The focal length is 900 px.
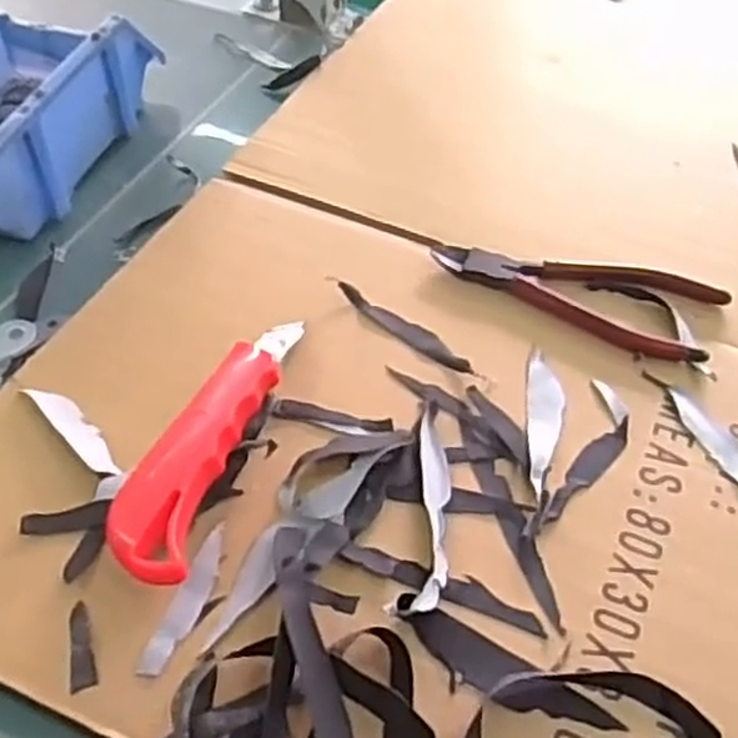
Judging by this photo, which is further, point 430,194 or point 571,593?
point 430,194

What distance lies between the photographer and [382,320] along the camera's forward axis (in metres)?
0.479

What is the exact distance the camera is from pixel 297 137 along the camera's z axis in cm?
57.7

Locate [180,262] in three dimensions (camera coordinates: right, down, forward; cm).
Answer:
(-10.4, -6.0, 50.7)

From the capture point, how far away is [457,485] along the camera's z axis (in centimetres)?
41.5

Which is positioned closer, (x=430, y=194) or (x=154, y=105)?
(x=430, y=194)

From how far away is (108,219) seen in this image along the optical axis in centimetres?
55.1

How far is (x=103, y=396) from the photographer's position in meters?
0.448

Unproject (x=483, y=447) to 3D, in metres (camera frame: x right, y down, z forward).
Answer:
(0.054, 0.037, 0.426)

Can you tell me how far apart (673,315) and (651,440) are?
0.083m

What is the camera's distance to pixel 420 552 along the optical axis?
39.2 cm

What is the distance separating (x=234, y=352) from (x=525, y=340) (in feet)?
0.490

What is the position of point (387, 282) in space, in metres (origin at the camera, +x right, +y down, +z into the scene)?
(0.011, -0.048, 0.493)

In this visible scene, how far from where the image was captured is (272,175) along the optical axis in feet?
1.821

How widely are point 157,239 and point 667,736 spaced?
363 millimetres

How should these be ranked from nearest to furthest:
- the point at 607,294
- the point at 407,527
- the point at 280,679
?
the point at 280,679 → the point at 407,527 → the point at 607,294

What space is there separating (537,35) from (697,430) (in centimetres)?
37.5

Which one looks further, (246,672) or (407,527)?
(407,527)

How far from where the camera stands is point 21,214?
532mm

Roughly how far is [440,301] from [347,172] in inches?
4.79

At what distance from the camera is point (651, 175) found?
55.7 cm

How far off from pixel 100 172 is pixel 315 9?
21.4 cm

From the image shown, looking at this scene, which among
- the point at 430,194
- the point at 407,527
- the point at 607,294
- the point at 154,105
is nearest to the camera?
the point at 407,527
